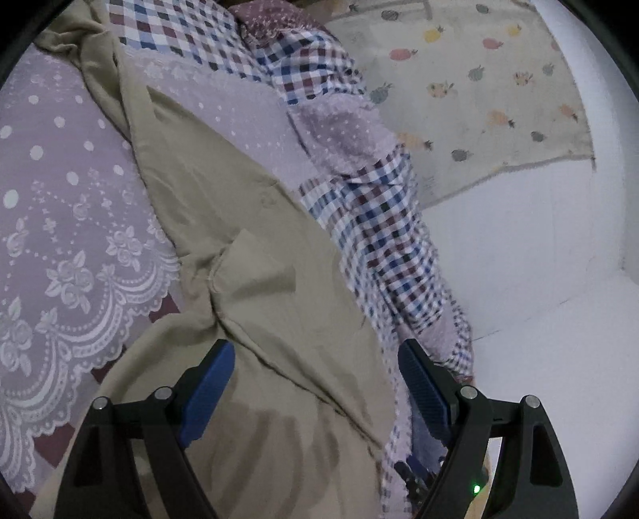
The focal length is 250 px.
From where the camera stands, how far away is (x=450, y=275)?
1251mm

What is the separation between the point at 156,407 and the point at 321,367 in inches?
9.30

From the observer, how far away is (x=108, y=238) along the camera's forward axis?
0.094 m

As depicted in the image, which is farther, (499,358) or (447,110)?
(499,358)

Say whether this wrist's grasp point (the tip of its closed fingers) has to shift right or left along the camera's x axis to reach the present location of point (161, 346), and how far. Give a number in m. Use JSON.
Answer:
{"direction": "left", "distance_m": 0.079}

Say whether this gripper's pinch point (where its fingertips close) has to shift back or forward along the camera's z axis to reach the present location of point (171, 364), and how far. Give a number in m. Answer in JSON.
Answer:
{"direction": "back", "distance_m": 0.020}

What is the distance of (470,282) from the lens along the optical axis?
1.244 meters

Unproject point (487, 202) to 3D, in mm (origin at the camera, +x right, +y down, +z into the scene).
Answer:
(906, -387, 1017)

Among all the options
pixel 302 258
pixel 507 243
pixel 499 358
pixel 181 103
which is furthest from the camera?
pixel 499 358

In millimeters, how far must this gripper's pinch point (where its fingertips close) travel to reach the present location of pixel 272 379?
92

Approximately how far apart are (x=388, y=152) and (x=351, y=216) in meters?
0.217

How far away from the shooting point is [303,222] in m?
0.375

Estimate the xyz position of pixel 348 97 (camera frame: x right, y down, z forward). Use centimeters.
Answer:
(9.3, -49.4, 54.7)

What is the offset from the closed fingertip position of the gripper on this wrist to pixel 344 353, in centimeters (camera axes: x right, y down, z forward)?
(4.8, 8.8, 24.6)

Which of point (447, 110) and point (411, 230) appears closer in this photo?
point (411, 230)

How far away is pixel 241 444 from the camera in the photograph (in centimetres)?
13.5

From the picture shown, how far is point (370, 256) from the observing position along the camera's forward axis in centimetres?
75.3

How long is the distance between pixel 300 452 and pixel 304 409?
4.7 centimetres

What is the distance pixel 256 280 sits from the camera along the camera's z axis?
21.6 centimetres

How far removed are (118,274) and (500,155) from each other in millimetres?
1454

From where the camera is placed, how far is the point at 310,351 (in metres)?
0.276

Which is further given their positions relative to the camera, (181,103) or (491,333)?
(491,333)

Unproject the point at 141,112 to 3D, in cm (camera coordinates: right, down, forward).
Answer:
(-12.7, -12.1, 11.6)

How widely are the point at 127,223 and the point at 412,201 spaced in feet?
2.554

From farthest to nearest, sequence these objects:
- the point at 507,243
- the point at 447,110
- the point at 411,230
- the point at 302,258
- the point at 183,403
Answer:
the point at 507,243 > the point at 447,110 > the point at 411,230 > the point at 302,258 > the point at 183,403

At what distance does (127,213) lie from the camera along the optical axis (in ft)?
0.368

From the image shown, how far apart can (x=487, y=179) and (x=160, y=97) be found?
135.4cm
